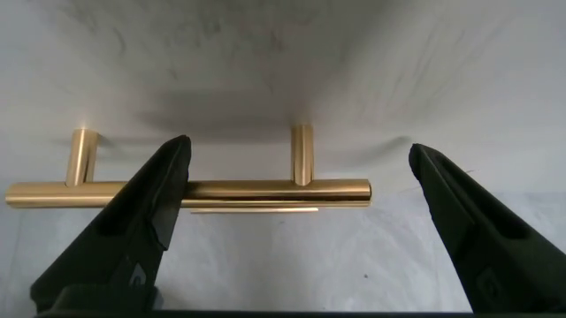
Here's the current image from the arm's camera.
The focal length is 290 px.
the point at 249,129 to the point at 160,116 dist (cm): 4.1
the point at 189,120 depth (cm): 13.3
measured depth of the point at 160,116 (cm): 12.9
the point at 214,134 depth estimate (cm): 15.0
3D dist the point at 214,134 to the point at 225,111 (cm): 2.9
